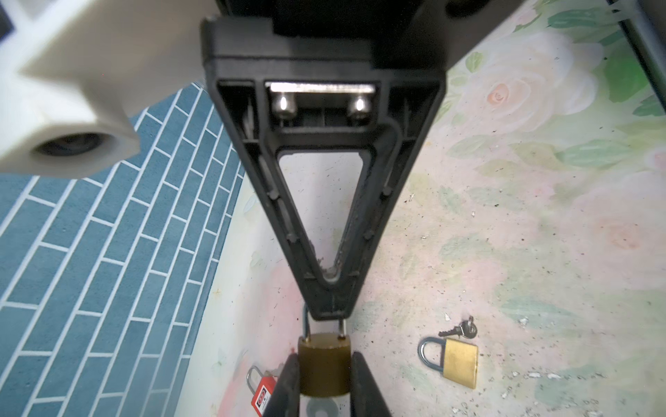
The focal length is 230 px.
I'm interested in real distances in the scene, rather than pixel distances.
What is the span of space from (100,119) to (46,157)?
2.9 centimetres

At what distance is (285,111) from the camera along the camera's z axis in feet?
0.206

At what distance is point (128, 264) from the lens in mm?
477

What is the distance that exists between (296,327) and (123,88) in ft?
1.139

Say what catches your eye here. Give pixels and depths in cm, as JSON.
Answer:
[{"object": "desk", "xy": [505, 252], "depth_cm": 23.8}, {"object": "brass padlock", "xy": [324, 375], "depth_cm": 8.7}]

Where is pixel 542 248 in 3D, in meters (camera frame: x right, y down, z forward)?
(0.208, 0.018, 0.222)

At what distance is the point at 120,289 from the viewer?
18.29 inches

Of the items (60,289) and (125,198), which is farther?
(125,198)

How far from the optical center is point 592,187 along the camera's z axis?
21.6 centimetres

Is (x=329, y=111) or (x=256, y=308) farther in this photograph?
(x=256, y=308)

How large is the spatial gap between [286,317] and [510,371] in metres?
0.293

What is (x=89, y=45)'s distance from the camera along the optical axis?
6.5 cm

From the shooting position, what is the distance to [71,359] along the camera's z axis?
1.319ft

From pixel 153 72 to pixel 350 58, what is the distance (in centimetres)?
6.8

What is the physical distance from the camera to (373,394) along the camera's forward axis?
70mm

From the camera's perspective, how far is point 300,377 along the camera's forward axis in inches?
3.37

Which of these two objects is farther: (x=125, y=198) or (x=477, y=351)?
(x=125, y=198)

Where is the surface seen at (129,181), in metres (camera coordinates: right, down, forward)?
(-0.413, -0.094, 0.496)
